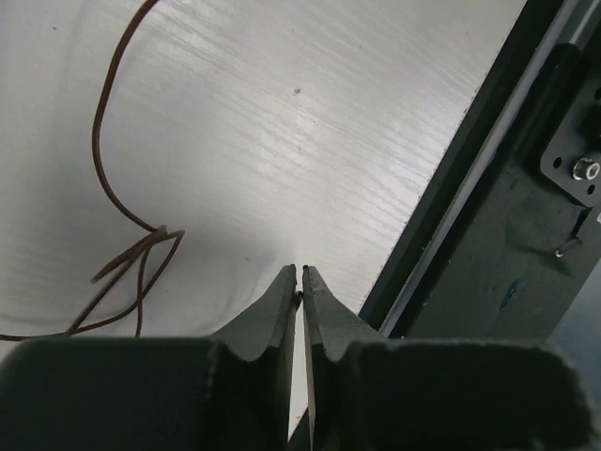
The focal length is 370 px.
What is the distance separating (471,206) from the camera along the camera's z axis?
20.1 centimetres

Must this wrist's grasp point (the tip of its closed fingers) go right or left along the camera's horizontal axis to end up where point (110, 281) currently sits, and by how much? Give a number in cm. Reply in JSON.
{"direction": "left", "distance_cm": 7.2}

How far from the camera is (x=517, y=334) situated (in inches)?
10.01

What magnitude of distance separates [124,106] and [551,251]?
0.832 ft

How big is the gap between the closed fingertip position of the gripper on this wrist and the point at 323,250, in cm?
3.0

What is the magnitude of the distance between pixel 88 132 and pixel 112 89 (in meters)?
0.016

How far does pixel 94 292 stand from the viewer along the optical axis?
14.1 centimetres

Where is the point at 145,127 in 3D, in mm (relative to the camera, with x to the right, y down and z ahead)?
(-54, -38, 126)

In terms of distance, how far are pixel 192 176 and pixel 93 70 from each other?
46 millimetres

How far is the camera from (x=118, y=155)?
0.127 m

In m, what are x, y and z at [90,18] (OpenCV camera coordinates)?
(-0.064, -0.066, 0.110)

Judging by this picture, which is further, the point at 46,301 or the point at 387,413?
the point at 46,301

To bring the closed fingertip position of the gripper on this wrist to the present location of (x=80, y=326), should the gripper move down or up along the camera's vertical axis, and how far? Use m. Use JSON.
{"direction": "down", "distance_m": 0.019}

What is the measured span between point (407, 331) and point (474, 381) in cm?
19.8

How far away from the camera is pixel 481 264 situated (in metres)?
0.216

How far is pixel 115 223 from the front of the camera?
13.5 cm

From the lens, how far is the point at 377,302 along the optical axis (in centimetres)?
20.4

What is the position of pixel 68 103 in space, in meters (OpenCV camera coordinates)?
(-0.074, -0.042, 0.116)

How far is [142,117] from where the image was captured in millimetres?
125

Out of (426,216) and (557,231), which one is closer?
(426,216)

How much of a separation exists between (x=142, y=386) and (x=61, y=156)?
118 mm

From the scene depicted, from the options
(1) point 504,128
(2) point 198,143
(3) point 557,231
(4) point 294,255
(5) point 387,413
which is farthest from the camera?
(3) point 557,231

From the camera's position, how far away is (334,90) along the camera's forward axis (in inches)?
5.82

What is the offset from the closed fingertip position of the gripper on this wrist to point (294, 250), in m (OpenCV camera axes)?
(-0.001, -0.010, 0.019)

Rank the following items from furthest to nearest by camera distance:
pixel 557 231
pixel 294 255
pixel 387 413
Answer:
pixel 557 231 > pixel 294 255 > pixel 387 413

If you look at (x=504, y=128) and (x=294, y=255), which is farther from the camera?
(x=504, y=128)

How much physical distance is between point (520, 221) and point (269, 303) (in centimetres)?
18.1
